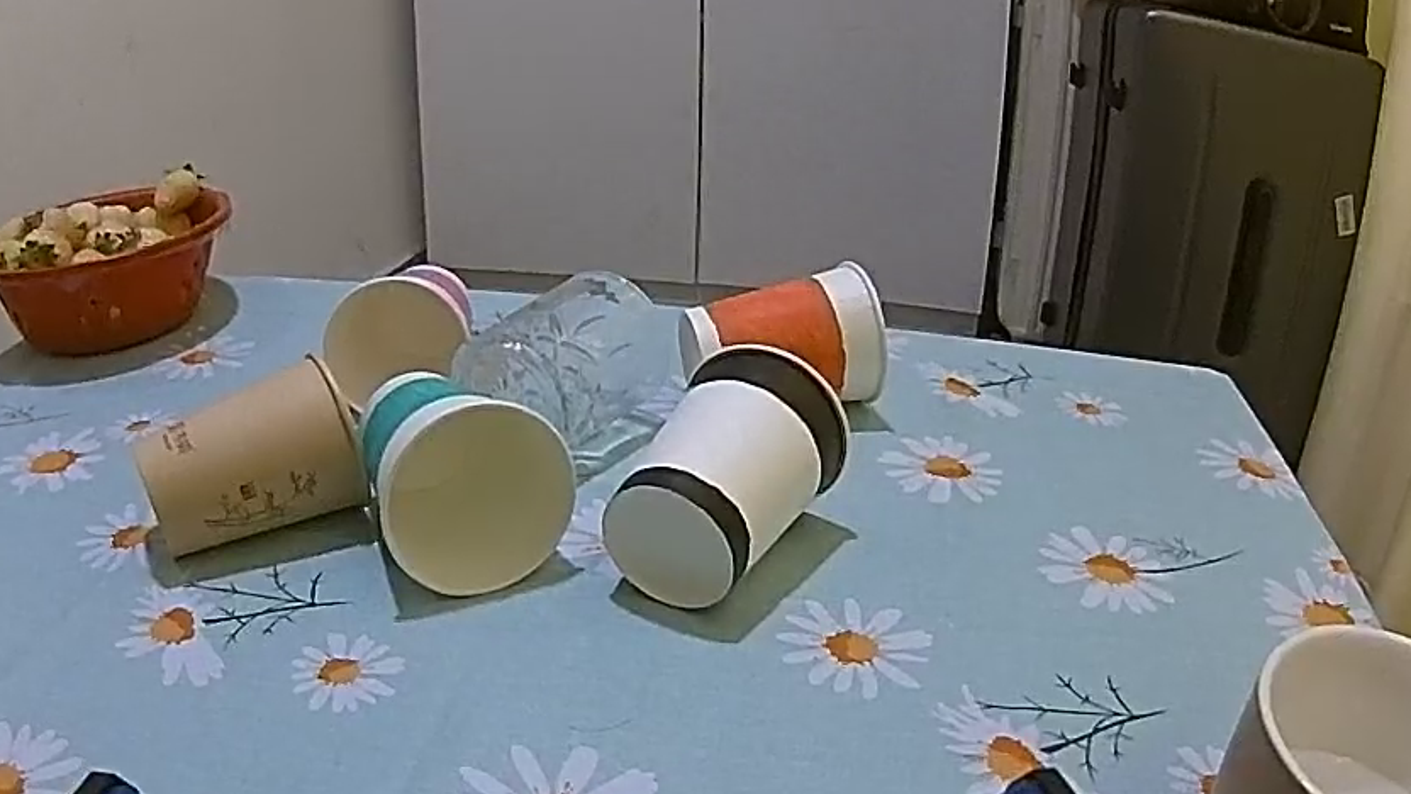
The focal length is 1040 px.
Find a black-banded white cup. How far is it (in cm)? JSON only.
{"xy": [728, 486], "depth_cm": 36.4}
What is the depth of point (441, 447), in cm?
37.0
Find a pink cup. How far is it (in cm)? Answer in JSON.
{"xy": [401, 333], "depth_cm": 50.4}
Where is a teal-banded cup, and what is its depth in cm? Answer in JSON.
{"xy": [460, 477], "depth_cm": 37.6}
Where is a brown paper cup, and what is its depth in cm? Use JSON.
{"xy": [248, 480], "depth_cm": 40.2}
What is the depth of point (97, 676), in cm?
35.2
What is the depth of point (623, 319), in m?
0.480
